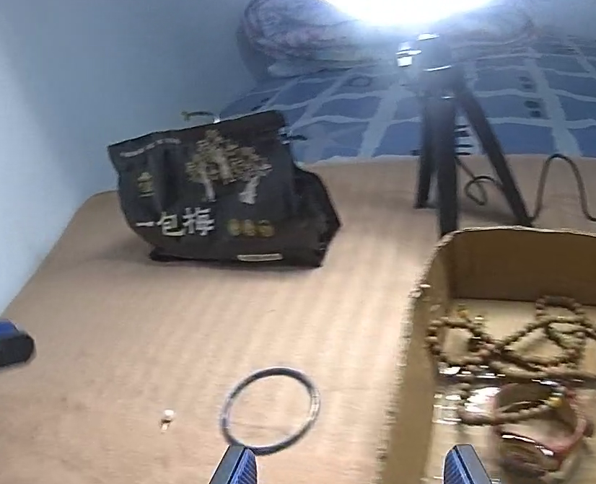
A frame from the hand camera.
- Need to know the nearer one: point (x=453, y=154) or point (x=586, y=240).
- point (x=586, y=240)
- Need to know the nearer one: point (x=380, y=386) or point (x=84, y=223).
- point (x=380, y=386)
- Need to know the nearer one: point (x=89, y=292) or point (x=434, y=104).
- point (x=434, y=104)
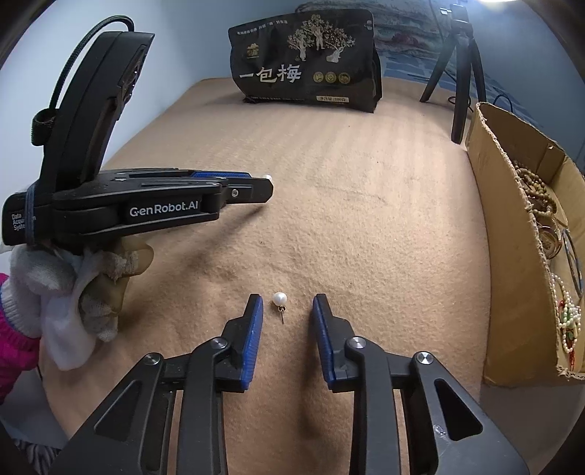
- Need to know the nearer one: point (x=476, y=244) or point (x=156, y=356).
- point (x=156, y=356)
- Need to know the nearer one: point (x=207, y=136) or point (x=162, y=293).
- point (x=162, y=293)
- Need to know the nearer one: point (x=135, y=224) or point (x=235, y=281).
- point (x=135, y=224)
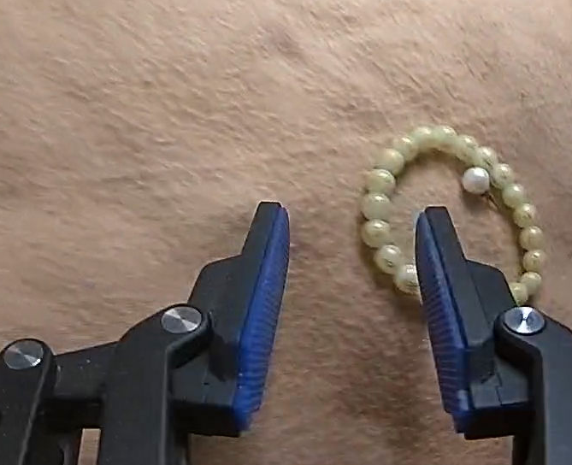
- Need to know the nearer one: point (x=56, y=260) or point (x=530, y=337).
- point (x=530, y=337)
- Need to know the nearer one: point (x=155, y=247) or point (x=283, y=3).
- point (x=155, y=247)
- Need to know the nearer one: point (x=212, y=288) or point (x=388, y=300).
- point (x=212, y=288)
